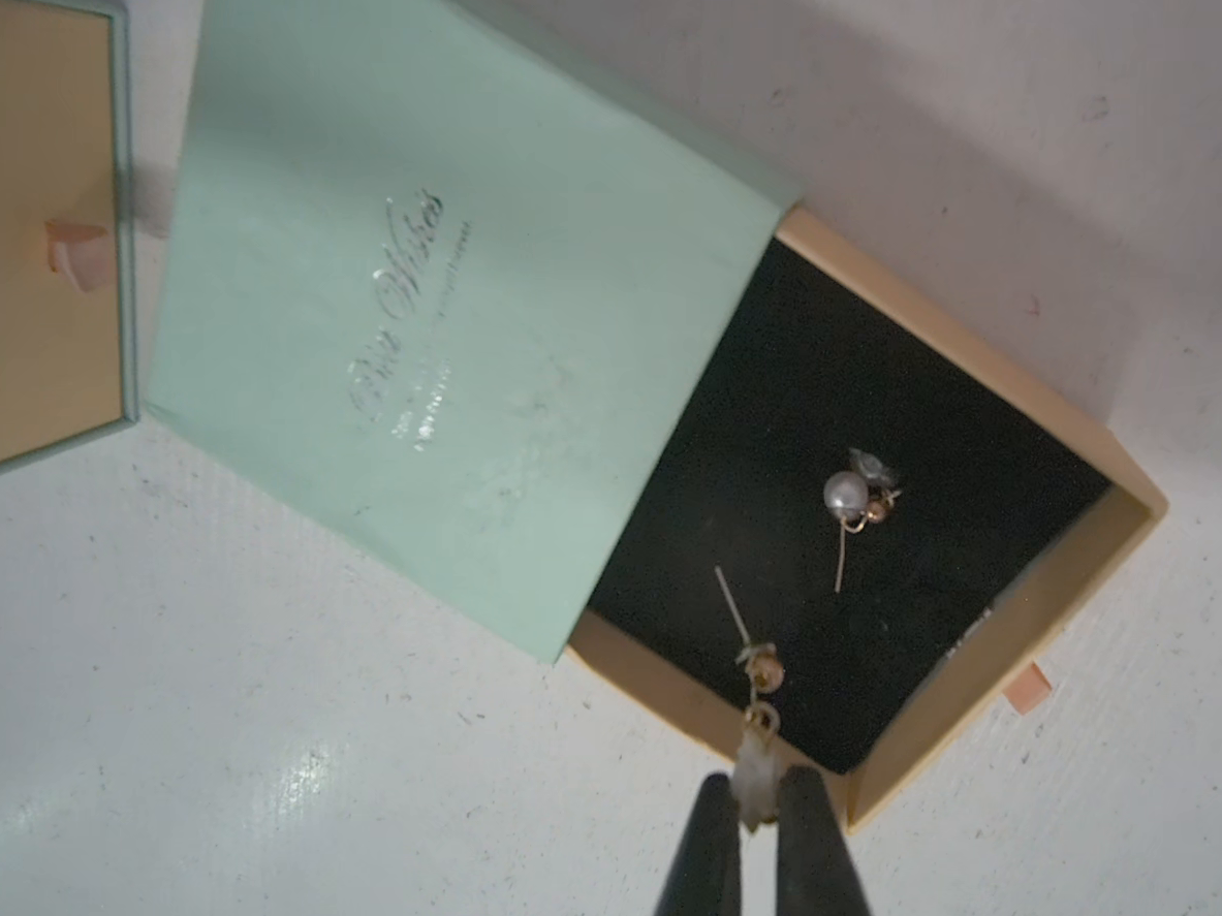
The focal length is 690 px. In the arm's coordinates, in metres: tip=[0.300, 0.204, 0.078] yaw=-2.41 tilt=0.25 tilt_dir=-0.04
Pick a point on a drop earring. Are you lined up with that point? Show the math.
Drop earring: at (864, 493)
Where the gripper would land: (758, 582)
Offset right in the picture ≈ 0.019 m
Offset up in the picture ≈ 0.023 m
Picture right, in the arm's axes = (cos(yaw), sin(yaw)) = (cos(-2.41), sin(-2.41)) = (-0.744, -0.668)
Picture up, in the arm's axes = (-sin(yaw), cos(yaw)) = (0.668, -0.744)
Move = offset right × picture right + offset up × picture up = 0.019 × (-0.744, -0.668) + 0.023 × (0.668, -0.744) = (0.001, -0.030) m
Goal = tip + move = (0.300, 0.204) + (0.001, -0.030) = (0.301, 0.174) m
Length of the move = √(0.001² + (-0.030)²) = 0.030 m
Lined up (within 0.02 m)? 0.030 ≥ 0.02, so no
